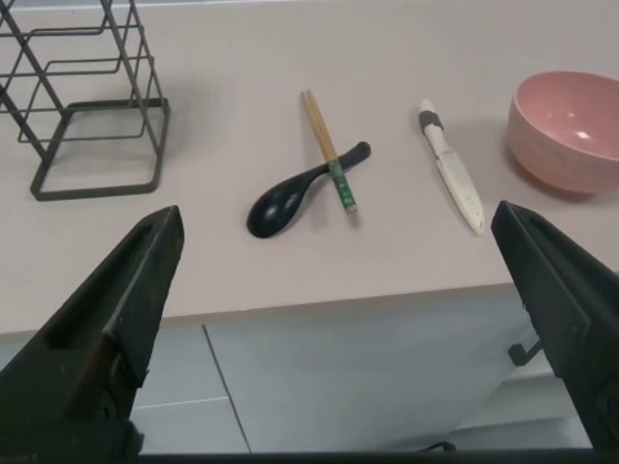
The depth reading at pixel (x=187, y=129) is 48.3 centimetres.
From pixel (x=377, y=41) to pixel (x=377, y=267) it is 44.2 centimetres.
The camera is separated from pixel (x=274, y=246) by 36.9 centimetres.
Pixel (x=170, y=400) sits 49.7 centimetres from the camera.
